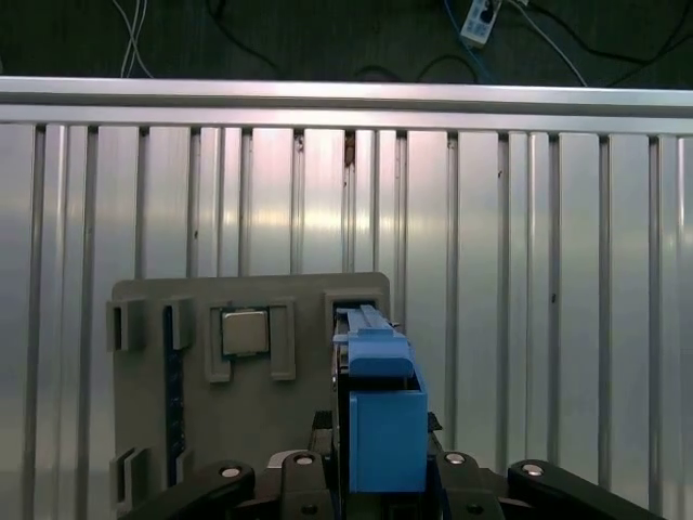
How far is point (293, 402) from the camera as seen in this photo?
1.042 feet

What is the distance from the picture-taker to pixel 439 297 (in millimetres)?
331

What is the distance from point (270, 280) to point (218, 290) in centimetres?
3.9

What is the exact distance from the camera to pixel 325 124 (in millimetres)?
333

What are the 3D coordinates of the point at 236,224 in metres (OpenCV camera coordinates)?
(-0.083, -0.031, 0.330)

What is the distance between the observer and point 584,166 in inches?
13.20

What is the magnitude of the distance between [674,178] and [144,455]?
458 mm

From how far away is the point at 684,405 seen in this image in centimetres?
33.0

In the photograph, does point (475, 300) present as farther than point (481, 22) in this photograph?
No

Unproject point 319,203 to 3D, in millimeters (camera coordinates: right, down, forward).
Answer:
(-19, -48, 332)

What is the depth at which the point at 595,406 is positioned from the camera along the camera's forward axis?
0.329 meters

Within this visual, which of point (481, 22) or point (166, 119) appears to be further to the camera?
point (481, 22)

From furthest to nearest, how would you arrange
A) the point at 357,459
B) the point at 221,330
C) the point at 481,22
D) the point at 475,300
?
1. the point at 481,22
2. the point at 475,300
3. the point at 221,330
4. the point at 357,459

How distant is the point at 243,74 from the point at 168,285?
1.024 meters

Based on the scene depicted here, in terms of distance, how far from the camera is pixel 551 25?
3.918 feet

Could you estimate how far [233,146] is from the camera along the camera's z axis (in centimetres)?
33.2

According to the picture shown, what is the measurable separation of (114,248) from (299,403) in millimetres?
185

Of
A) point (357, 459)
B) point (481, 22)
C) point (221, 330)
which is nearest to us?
point (357, 459)

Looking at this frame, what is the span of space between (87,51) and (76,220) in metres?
1.141

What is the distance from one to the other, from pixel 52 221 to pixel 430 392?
31.9cm

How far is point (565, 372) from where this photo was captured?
330mm

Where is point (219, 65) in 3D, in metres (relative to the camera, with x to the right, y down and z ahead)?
(-0.344, -0.550, 1.177)
